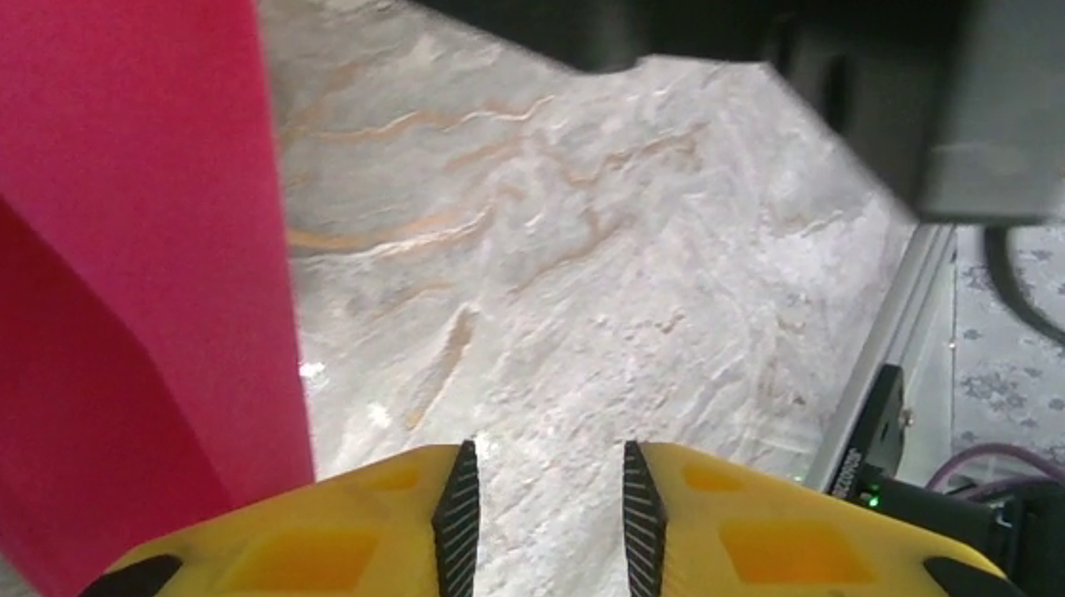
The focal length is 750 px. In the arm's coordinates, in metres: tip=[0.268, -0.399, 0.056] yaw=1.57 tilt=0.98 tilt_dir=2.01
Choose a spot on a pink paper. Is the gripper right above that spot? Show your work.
Pink paper: at (92, 222)
Where the gripper would land: (338, 411)
Error right in the picture ≈ -0.035 m
Error up in the picture ≈ 0.034 m
Picture right, in the arm's axes = (cos(yaw), sin(yaw)) = (cos(1.57), sin(1.57)) = (0.001, 1.000)
Picture up, in the arm's axes = (-sin(yaw), cos(yaw)) = (-1.000, 0.001)
Move = error right × picture right + error up × picture up = -0.035 × (0.001, 1.000) + 0.034 × (-1.000, 0.001) = (-0.034, -0.035) m
New position = tip + move = (0.268, -0.399) + (-0.034, -0.035) = (0.234, -0.434) m
Distance to move = √((-0.034)² + (-0.035)²) = 0.049 m
Lined up (within 0.02 m)? 0.049 ≥ 0.02, so no
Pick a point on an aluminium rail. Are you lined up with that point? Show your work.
Aluminium rail: at (905, 292)
Where the gripper would land: (338, 411)
Error right in the picture ≈ 0.430 m
Error up in the picture ≈ -0.056 m (measured parallel to the ground, though from here the point appears above the landing spot)
Picture right, in the arm's axes = (cos(yaw), sin(yaw)) = (cos(1.57), sin(1.57)) = (0.001, 1.000)
Picture up, in the arm's axes = (-sin(yaw), cos(yaw)) = (-1.000, 0.001)
Move = error right × picture right + error up × picture up = 0.430 × (0.001, 1.000) + (-0.056) × (-1.000, 0.001) = (0.056, 0.430) m
New position = tip + move = (0.268, -0.399) + (0.056, 0.430) = (0.324, 0.031) m
Distance to move = √(0.056² + 0.430²) = 0.434 m
Lined up (within 0.02 m)? 0.434 ≥ 0.02, so no
